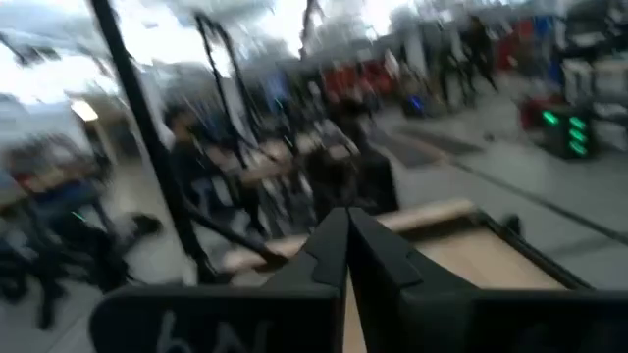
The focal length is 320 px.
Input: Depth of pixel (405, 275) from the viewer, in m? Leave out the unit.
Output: 0.06
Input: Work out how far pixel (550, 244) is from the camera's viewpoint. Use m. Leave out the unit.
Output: 1.97
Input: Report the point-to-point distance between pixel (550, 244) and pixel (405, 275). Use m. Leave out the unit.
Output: 2.45
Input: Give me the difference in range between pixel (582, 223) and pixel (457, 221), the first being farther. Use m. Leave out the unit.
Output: 1.27
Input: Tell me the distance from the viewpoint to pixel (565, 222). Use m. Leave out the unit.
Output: 2.16
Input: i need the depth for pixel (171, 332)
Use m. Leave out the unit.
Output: 0.03
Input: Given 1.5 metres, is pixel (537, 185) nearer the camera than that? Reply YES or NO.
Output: NO
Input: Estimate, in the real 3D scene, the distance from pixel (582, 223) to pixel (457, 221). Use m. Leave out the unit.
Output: 1.92
